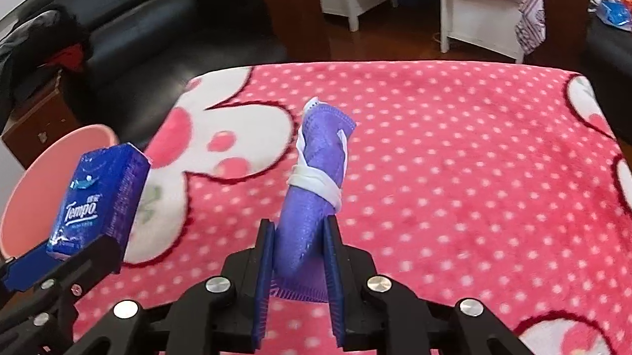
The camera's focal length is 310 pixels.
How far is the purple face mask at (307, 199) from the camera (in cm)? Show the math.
Physical size ≈ 2.3 cm
Edge pixels: (285, 196), (339, 205)
Size in pixels = √((339 − 285)² + (205 − 196)²) = 55 px
Distance from the camera = focal length × physical size / size in pixels = 310 × 2.3 / 55 = 13.0 cm
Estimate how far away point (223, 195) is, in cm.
26.2
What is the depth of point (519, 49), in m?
0.905
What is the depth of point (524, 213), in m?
0.181
